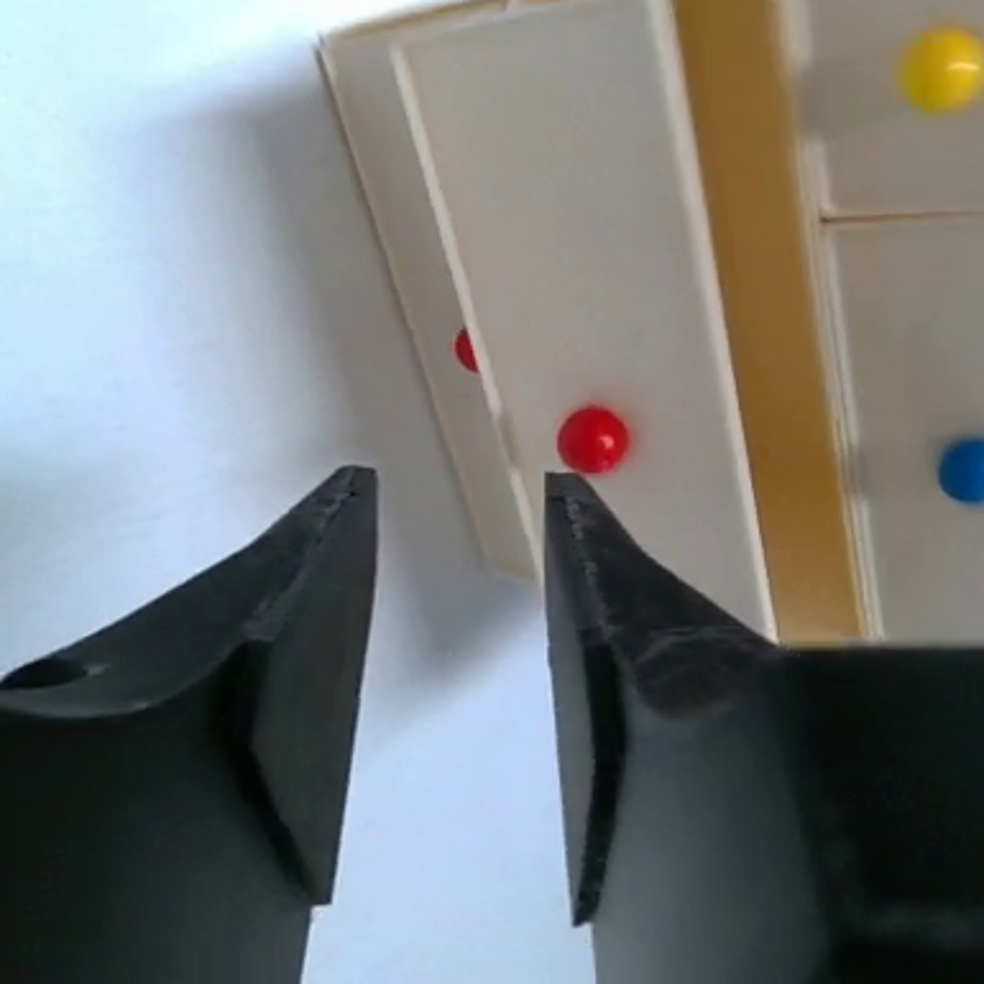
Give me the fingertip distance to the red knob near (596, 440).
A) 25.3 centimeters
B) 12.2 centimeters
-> B)
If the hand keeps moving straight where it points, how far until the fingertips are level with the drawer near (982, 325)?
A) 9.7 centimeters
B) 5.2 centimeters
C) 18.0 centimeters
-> A)
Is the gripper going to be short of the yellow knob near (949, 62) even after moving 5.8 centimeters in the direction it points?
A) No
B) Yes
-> B)
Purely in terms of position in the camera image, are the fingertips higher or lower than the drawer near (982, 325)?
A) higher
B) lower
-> B)
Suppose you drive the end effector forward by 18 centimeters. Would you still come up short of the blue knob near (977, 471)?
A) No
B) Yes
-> A)
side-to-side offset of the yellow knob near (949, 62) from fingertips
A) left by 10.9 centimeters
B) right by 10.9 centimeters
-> B)
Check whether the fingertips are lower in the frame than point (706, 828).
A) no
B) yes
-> A)
